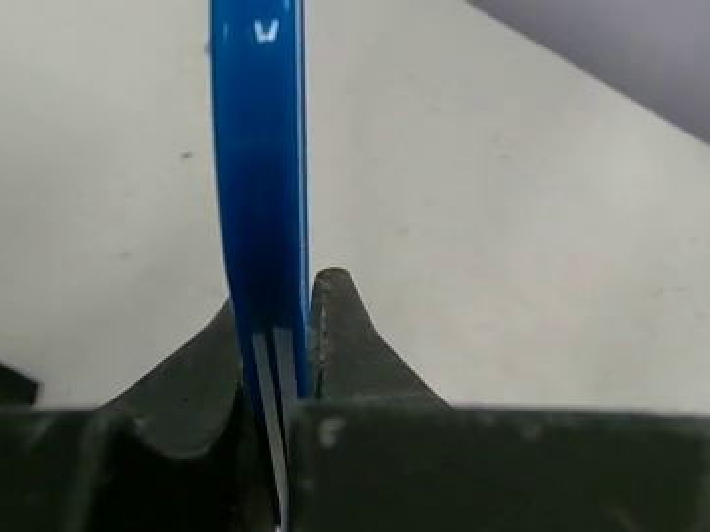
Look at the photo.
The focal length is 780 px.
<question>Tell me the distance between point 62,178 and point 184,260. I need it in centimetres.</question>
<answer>9.9cm</answer>
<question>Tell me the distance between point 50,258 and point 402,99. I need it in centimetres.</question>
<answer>32.8cm</answer>
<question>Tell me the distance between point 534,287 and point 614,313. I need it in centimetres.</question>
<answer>6.4cm</answer>
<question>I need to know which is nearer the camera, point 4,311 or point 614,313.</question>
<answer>point 4,311</answer>
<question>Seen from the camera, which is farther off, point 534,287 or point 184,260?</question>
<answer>point 534,287</answer>
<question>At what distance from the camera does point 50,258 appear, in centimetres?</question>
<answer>46.2cm</answer>
